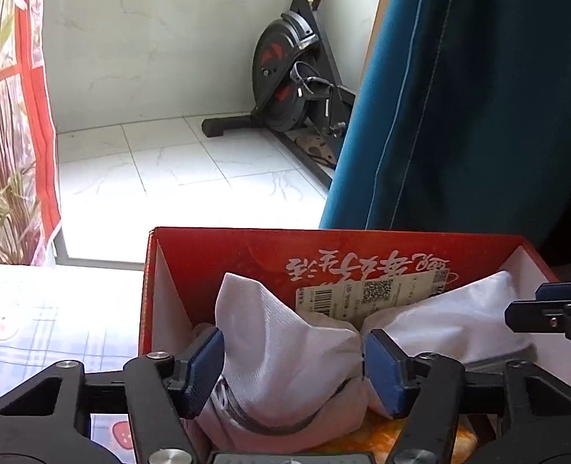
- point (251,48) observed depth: 1.83 m
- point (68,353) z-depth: 0.31 m
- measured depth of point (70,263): 1.01 m
